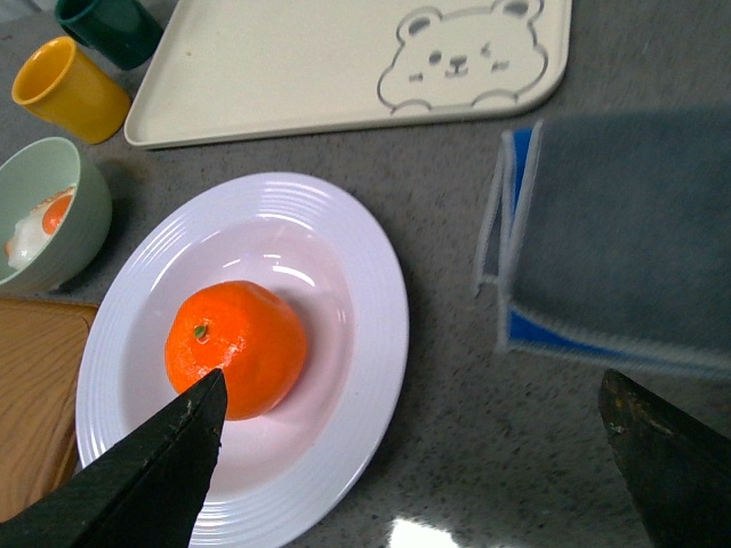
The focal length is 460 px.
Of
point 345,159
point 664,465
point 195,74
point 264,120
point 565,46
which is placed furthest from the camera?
point 195,74

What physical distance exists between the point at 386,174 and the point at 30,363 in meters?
0.307

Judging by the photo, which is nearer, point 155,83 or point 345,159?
point 345,159

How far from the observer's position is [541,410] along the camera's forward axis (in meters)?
0.215

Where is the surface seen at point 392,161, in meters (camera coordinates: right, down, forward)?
(0.018, -0.080, 0.307)

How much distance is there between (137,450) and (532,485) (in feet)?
0.609

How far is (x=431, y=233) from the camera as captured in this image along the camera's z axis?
0.274 meters

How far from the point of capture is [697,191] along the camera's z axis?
0.697ft

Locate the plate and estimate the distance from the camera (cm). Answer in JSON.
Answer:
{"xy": [371, 309], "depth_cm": 23.2}

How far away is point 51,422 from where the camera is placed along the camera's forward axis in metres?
0.311

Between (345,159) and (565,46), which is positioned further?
(345,159)

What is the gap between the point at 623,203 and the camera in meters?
0.223

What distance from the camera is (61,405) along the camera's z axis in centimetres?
31.4

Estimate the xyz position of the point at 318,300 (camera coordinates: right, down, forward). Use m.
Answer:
(-0.029, 0.013, 0.279)

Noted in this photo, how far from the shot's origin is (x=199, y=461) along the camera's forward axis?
0.280 feet

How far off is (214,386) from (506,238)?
7.40 inches

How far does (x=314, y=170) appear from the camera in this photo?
0.331 meters

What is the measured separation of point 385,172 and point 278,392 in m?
0.159
